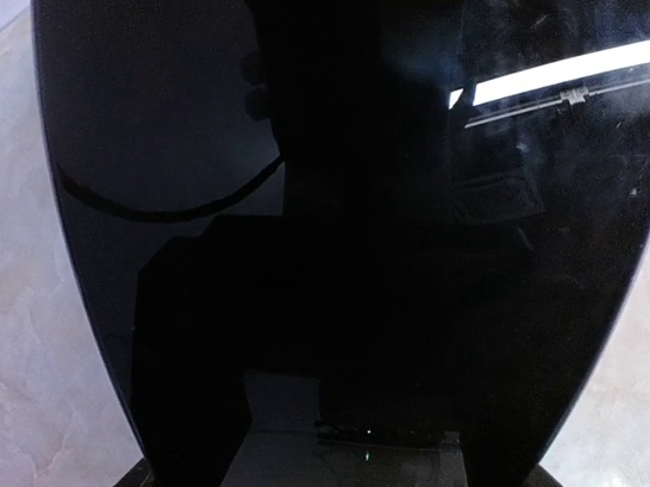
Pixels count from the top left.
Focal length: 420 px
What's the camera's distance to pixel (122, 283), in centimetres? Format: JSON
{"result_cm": 5.2}
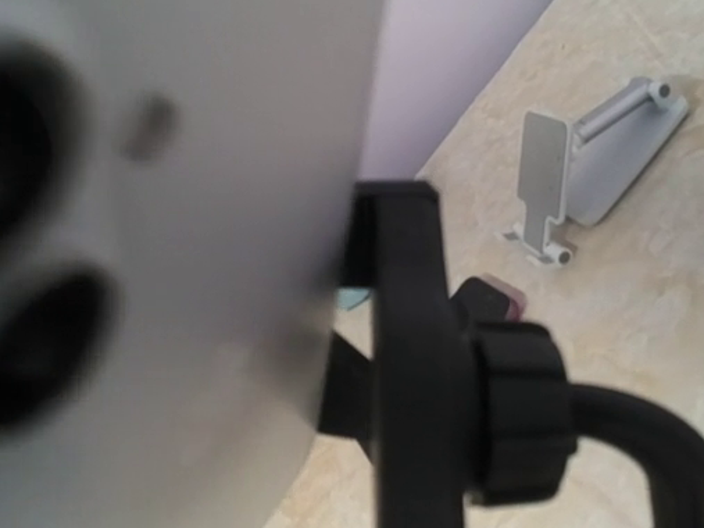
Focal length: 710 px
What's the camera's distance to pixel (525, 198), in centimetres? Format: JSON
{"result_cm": 47.9}
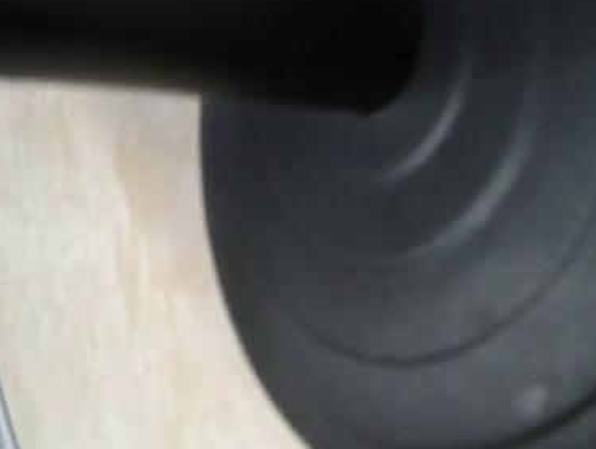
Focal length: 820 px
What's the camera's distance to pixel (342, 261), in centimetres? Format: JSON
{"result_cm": 9.4}
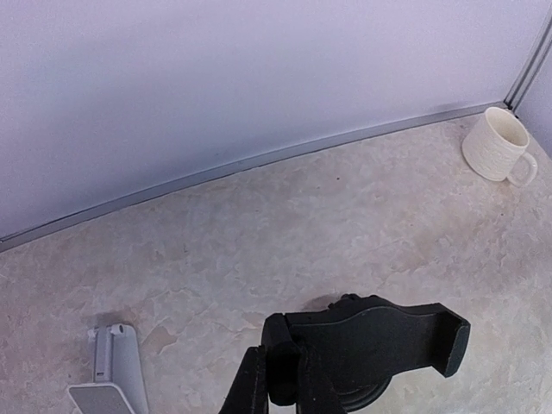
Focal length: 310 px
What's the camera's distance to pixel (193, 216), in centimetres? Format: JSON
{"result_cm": 38.9}
